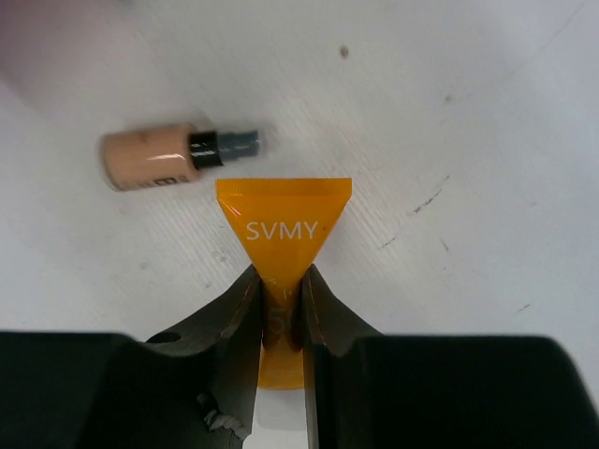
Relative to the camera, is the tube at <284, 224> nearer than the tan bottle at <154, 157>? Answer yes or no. Yes
